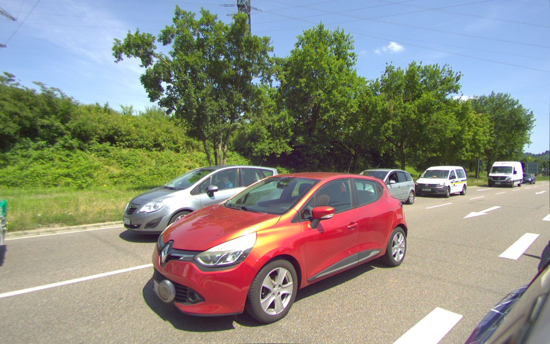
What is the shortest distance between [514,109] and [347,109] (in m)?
34.1

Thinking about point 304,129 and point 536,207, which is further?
point 304,129

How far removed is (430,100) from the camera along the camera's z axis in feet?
71.2

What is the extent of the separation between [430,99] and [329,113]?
7.40 metres

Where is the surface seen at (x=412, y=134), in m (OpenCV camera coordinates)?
(12.96, -3.06, 26.05)

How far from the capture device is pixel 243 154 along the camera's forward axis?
2813cm

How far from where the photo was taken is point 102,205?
8587 millimetres

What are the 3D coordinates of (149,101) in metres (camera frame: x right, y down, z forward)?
(-4.78, -2.55, 11.16)

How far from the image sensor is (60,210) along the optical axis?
26.0ft

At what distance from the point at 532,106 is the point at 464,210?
49233 mm

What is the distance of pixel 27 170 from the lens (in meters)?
14.3

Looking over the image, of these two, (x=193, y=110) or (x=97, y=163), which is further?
(x=97, y=163)

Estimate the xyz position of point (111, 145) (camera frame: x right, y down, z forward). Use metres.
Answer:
(-11.38, -1.56, 20.19)

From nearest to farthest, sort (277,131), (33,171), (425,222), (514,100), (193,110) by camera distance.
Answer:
(425,222), (193,110), (33,171), (277,131), (514,100)

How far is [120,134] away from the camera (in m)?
20.1

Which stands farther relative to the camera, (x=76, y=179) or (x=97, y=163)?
(x=97, y=163)

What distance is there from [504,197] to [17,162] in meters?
26.3

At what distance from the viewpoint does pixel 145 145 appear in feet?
70.6

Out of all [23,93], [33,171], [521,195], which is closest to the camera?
[33,171]

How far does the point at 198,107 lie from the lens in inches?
459

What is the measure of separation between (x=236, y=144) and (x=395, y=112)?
1411 cm

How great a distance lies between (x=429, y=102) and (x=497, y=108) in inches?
1243

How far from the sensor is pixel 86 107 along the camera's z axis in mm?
21857
